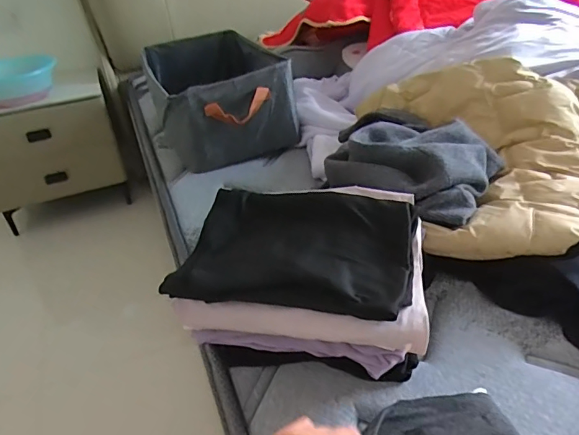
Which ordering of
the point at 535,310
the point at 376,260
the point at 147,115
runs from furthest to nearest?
the point at 147,115, the point at 535,310, the point at 376,260

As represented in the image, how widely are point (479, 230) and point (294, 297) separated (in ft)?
0.909

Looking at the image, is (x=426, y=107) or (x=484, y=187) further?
(x=426, y=107)

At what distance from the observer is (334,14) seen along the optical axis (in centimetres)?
117.5

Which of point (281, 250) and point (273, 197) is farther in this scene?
point (273, 197)

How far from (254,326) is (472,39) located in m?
0.820

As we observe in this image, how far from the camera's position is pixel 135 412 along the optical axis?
1.487 metres

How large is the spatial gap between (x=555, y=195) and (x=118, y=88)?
5.110 ft

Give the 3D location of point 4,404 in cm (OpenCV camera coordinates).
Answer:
(-76.1, 49.7, 124.0)

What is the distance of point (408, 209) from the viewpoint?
1.939 ft

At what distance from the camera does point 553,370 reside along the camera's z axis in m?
0.549

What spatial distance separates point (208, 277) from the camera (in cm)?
53.5

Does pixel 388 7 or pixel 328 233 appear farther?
pixel 388 7

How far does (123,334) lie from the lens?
1451 millimetres

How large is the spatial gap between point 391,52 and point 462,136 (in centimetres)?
44.8

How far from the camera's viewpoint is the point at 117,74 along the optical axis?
173.7 centimetres

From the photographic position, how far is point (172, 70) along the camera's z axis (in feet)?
4.488

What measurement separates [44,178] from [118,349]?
2.347ft

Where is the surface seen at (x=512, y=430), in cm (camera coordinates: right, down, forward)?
(22.0, 21.0, 45.8)

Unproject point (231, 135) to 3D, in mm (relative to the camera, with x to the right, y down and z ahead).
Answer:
(-127, -178, 1014)

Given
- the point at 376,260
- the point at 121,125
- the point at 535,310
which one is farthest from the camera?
the point at 121,125

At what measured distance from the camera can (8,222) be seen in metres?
1.715

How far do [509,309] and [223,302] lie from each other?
392 millimetres
